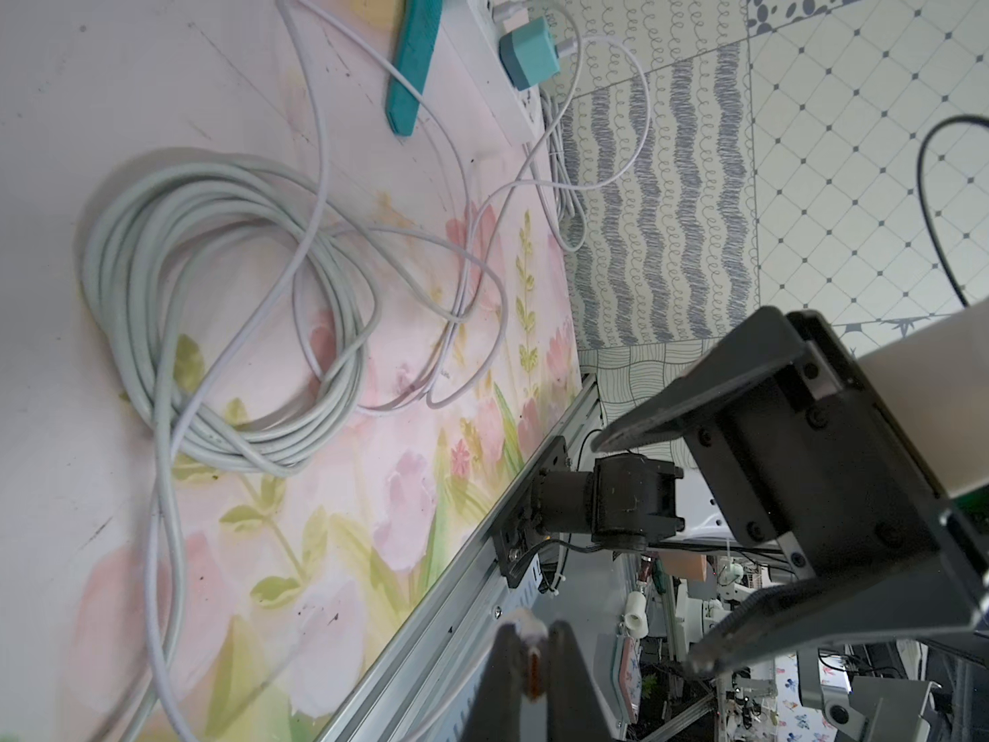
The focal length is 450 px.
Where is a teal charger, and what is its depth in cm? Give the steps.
Pixel: (530, 52)
Edges: (503, 67), (555, 42)
Size in the image = sqrt((555 - 503)^2 + (67 - 42)^2) = 58 px
Actual size ≈ 5.0 cm
Depth = focal length * actual size / size in the image = 450 * 5.0 / 58 = 38.8 cm
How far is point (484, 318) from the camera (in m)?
0.431
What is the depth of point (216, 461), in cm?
19.7
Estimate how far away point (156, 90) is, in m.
0.188
